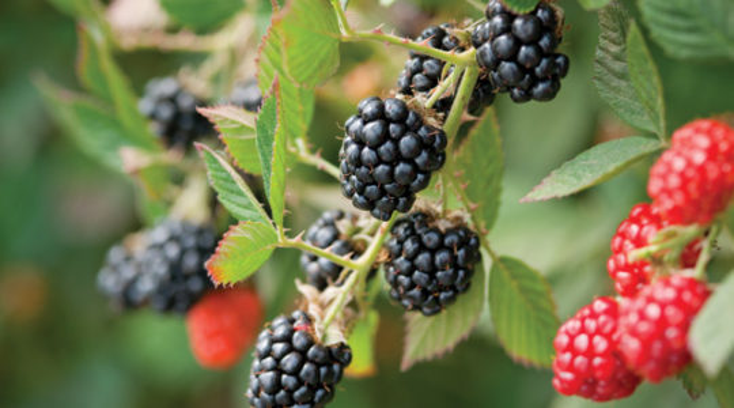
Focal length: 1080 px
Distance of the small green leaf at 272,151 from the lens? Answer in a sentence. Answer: The small green leaf at 272,151 lies at roughly 23.3 centimetres from the camera.
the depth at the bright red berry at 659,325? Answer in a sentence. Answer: Measured from the camera, the bright red berry at 659,325 is 20.0 centimetres away.
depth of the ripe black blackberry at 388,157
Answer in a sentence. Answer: In camera coordinates, the ripe black blackberry at 388,157 has a depth of 22.5 centimetres.
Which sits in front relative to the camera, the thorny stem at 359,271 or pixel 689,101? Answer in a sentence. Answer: Of the thorny stem at 359,271 and pixel 689,101, the one in front from the camera's view is the thorny stem at 359,271.
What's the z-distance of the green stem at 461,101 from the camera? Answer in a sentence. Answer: The distance from the camera to the green stem at 461,101 is 23.4 centimetres.
